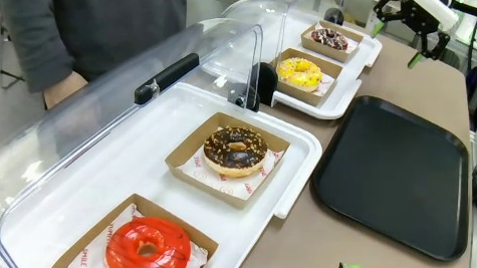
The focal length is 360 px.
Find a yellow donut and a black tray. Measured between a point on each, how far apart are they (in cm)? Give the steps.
Yellow donut: at (300, 73), depth ≈ 69.3 cm
Black tray: at (392, 172), depth ≈ 56.7 cm
Offset across the image ≈ 23.4 cm
Depth offset = 69.3 - 56.7 = 12.6 cm
Straight-line distance = sqrt(offset across the image^2 + depth offset^2) = sqrt(23.4^2 + 12.6^2) = 26.6 cm
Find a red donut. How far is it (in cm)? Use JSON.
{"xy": [160, 237], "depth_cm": 40.0}
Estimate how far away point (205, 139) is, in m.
0.559
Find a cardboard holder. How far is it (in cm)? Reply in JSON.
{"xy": [184, 152], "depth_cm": 52.2}
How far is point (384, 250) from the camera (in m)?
0.455
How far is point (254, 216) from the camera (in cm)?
47.1
